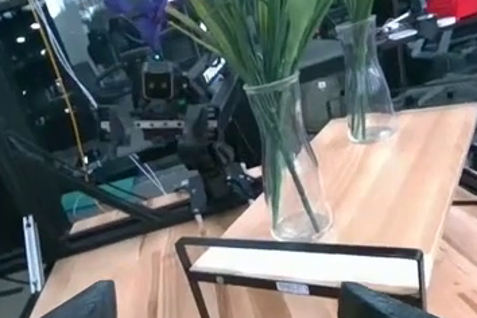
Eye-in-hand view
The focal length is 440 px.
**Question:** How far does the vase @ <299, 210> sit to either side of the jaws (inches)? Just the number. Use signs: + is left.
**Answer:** -3.3

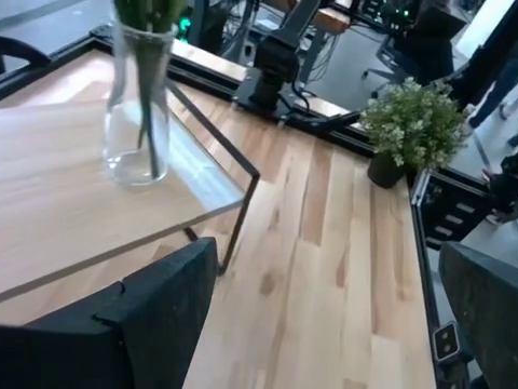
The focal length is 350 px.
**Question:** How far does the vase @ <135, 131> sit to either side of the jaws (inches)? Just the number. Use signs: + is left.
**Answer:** 6.0

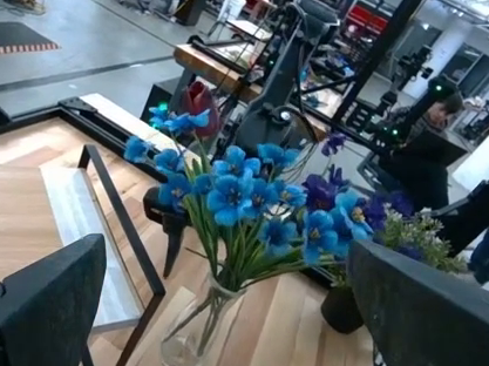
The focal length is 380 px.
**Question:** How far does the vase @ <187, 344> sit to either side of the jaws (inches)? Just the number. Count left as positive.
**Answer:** 1.0

